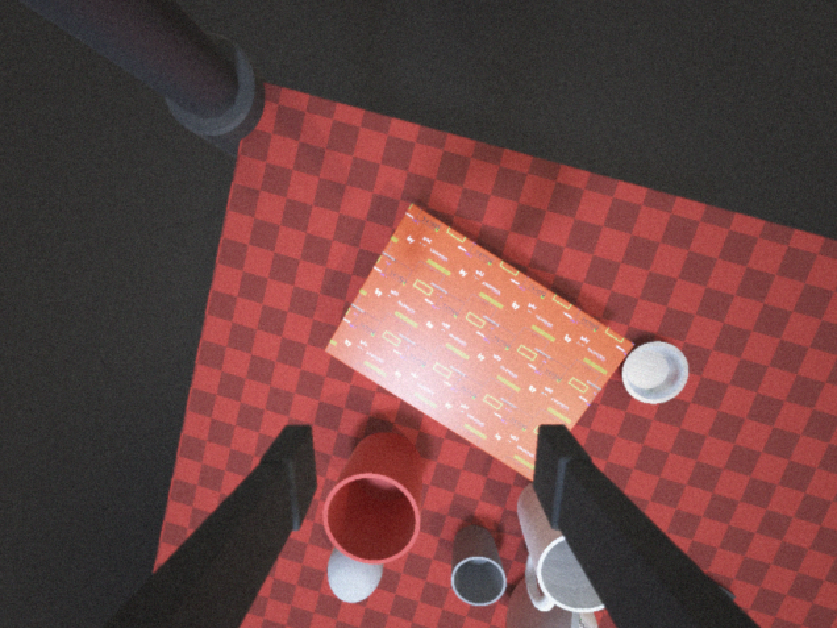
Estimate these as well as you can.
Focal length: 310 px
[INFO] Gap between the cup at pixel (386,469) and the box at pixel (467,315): 5.4 centimeters
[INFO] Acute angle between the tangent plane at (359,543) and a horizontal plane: 90°
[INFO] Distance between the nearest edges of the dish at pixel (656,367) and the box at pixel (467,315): 2.6 centimeters
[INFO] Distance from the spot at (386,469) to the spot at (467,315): 15.0 centimeters
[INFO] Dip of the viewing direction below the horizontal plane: 83°
